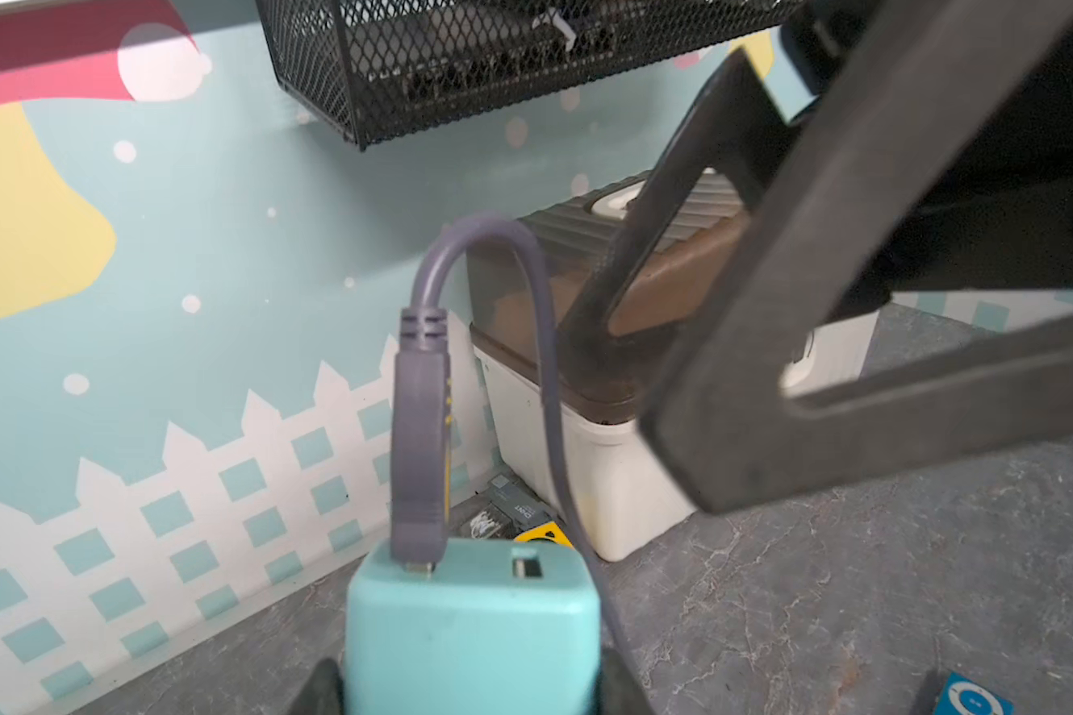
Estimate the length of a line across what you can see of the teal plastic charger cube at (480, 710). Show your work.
Physical size: about 3.8 cm
Opposite edges: (344, 707), (595, 714)
Size in the image = sqrt((595 - 344)^2 + (714 - 707)^2) = 251 px
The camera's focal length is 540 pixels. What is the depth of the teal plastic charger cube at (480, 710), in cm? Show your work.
Distance = focal length * physical size / size in the image = 540 * 3.8 / 251 = 8.2 cm
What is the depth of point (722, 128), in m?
0.130
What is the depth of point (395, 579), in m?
0.084
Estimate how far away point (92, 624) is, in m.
0.431
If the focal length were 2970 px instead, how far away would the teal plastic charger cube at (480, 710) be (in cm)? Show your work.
Distance = focal length * physical size / size in the image = 2970 * 3.8 / 251 = 45.0 cm
